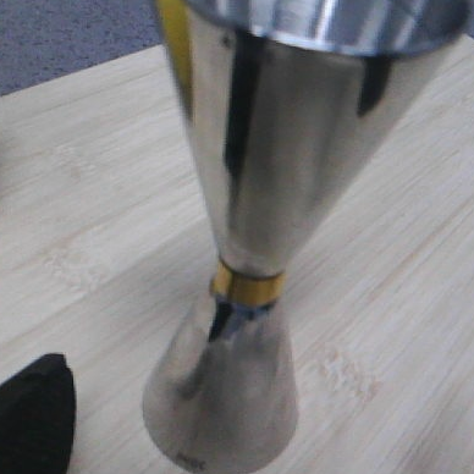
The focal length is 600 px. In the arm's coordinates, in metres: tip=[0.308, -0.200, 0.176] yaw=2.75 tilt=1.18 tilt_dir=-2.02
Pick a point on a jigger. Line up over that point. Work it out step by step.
Jigger: at (299, 58)
Spot straight below the gripper: (294, 400)
Gap right in the image ≈ -0.012 m
Gap up in the image ≈ 0.002 m
Image right, in the arm's axes = (cos(yaw), sin(yaw)) = (cos(2.75), sin(2.75)) = (-0.924, 0.382)
Image up, in the arm's axes = (-sin(yaw), cos(yaw)) = (-0.382, -0.924)
Move = gap right * image right + gap up * image up = -0.012 * (-0.924, 0.382) + 0.002 * (-0.382, -0.924) = (0.010, -0.006) m
Target = tip + move = (0.308, -0.200) + (0.010, -0.006) = (0.318, -0.206) m
Distance to move = sqrt(0.010^2 + (-0.006)^2) = 0.012 m
Already lined up (within 0.02 m)? 0.012 < 0.02, so yes
